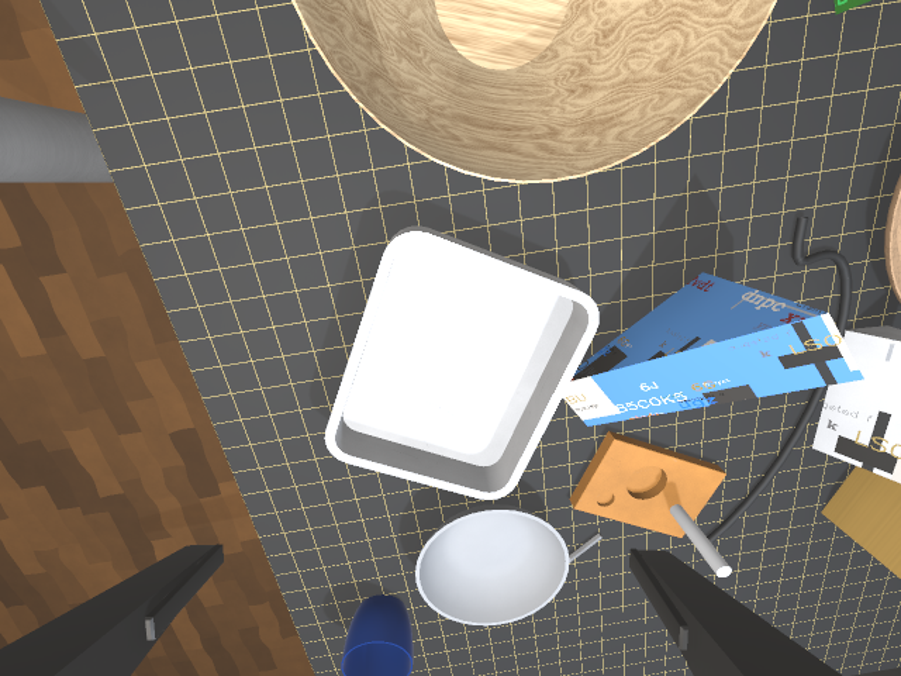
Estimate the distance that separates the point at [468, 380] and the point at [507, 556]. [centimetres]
17 centimeters
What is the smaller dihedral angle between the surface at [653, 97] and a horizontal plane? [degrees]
60 deg
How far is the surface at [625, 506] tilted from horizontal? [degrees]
0 deg
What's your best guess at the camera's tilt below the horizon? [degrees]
69 deg
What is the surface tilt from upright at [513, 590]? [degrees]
42 deg
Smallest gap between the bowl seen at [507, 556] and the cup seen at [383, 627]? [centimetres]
3 centimeters
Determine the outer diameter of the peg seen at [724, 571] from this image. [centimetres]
1 centimeter
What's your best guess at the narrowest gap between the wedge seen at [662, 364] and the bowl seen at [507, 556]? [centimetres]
8 centimeters
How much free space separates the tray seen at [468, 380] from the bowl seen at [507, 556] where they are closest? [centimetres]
1 centimeter
